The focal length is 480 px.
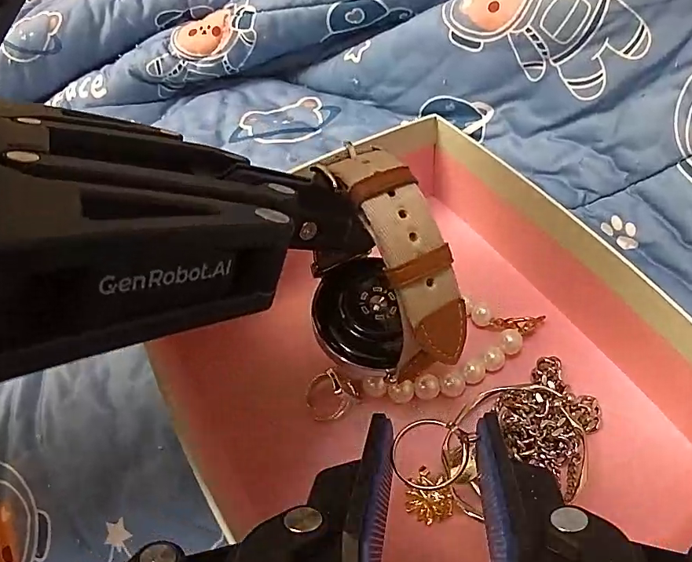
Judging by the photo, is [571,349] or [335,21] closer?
[571,349]

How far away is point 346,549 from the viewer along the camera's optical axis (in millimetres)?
73

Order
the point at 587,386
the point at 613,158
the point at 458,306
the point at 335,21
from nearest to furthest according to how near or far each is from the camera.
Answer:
the point at 458,306
the point at 587,386
the point at 613,158
the point at 335,21

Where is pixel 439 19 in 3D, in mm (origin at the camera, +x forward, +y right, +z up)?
(244, 48, 151)

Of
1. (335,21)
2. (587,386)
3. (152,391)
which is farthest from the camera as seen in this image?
(335,21)

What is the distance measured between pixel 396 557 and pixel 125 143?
0.147m

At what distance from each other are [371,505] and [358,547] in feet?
0.039

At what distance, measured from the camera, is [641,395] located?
0.158 metres

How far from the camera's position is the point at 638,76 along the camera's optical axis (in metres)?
0.190

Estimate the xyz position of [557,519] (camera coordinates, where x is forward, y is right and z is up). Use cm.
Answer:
(7.0, 3.5, -4.1)

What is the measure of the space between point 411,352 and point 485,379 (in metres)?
0.066

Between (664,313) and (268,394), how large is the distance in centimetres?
14.8

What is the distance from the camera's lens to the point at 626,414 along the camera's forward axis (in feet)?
0.507

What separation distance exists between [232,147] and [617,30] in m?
0.224

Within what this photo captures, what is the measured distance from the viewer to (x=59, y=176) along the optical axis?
0.071m

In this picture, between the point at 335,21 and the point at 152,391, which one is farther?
the point at 335,21

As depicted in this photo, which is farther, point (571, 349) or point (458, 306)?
point (571, 349)

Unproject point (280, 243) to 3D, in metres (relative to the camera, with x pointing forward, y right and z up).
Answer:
(0.085, -0.012, 0.007)

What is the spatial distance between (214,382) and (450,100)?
0.659 ft

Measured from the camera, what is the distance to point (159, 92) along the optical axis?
12.53 inches

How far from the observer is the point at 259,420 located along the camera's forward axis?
17.7 centimetres

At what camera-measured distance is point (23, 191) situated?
0.176ft

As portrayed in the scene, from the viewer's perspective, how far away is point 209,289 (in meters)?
0.076
